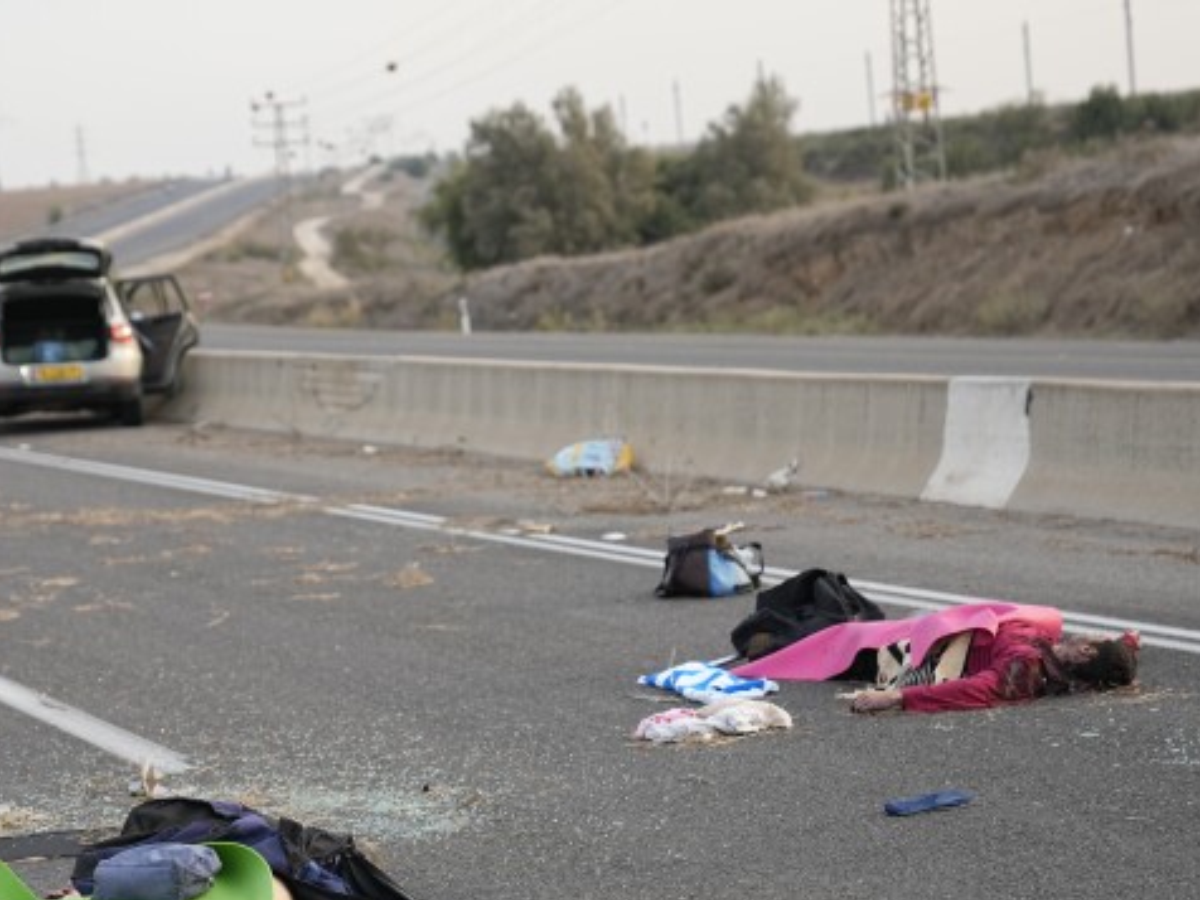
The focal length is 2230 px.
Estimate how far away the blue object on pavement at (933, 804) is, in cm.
656.2
